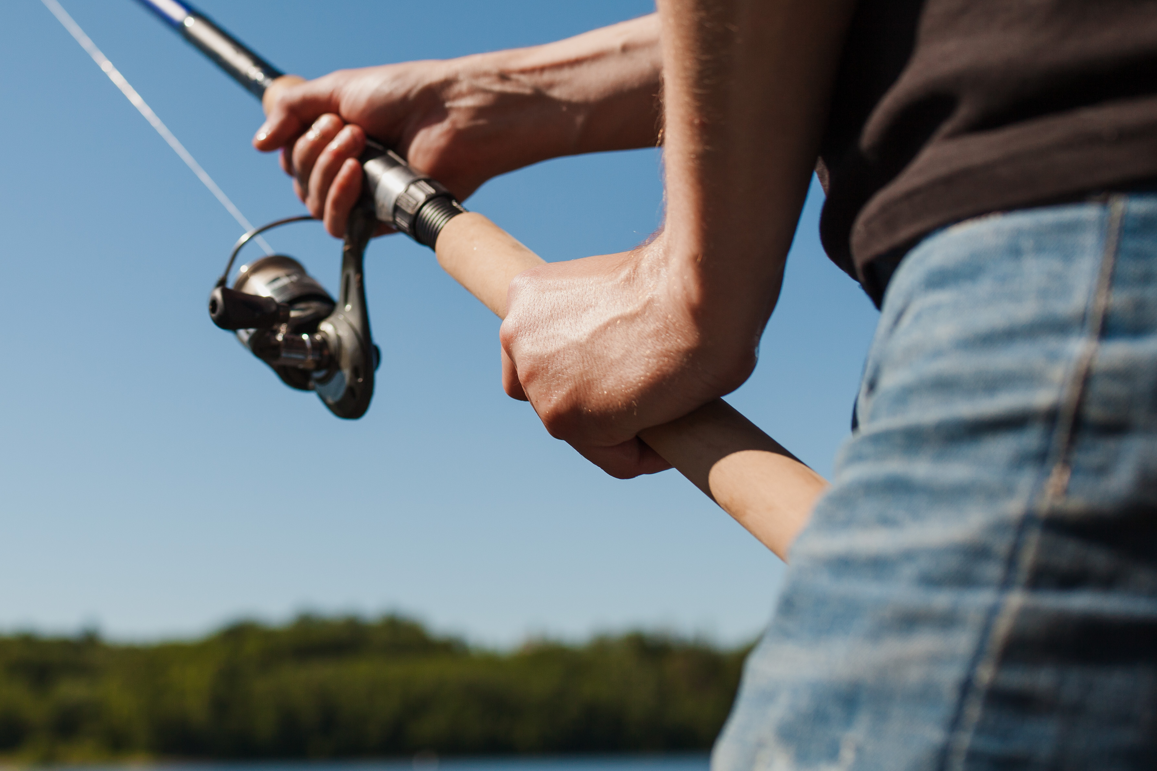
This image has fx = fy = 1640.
Prompt: I need the width of the spinning reel at (309, 308). Roughly is fine. Don't use digits.
Response: One hundred sixteen millimetres

Prompt: For this image, determine the depth of the spinning reel at (309, 308). Roughly is fine. Don't use digits.
Response: One thousand seventy-eight millimetres

Prompt: How much distance separates the camera from the fishing rod at (393, 188)? Roughly is fine. Don't use digits.
Response: Nine hundred eighty-eight millimetres

